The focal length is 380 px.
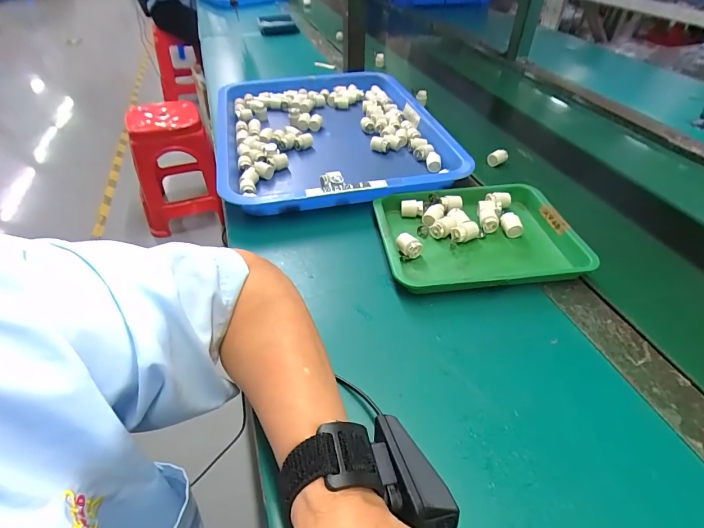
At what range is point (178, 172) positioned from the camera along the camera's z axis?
180.2 centimetres

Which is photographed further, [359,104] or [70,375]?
[359,104]

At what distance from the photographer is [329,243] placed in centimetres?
46.4

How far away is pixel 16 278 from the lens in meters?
0.167

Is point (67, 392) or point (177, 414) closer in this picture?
point (67, 392)

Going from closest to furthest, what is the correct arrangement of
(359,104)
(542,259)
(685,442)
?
(685,442) → (542,259) → (359,104)

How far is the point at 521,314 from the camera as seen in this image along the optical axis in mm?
374

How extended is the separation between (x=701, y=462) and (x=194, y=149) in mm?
1630

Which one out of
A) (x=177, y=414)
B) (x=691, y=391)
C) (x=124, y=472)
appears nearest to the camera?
(x=124, y=472)

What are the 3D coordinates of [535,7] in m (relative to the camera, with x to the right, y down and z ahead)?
(0.433, -0.607, 0.901)

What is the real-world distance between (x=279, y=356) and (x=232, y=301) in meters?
0.059

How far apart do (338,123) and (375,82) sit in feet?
0.581

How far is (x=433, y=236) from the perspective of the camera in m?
0.452

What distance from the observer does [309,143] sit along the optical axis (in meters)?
0.604

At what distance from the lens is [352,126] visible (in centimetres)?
67.9

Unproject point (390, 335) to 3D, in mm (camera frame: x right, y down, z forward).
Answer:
(36, 66, 356)

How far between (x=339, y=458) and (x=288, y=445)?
1.32 inches

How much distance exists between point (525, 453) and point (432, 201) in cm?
30.3

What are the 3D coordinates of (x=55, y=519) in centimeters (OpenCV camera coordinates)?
(-13.2, 11.4, 17.0)

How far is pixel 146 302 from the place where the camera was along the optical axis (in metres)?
0.217

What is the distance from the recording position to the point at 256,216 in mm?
490

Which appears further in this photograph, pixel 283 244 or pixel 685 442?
pixel 283 244

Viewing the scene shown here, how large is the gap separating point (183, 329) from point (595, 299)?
38.6 centimetres
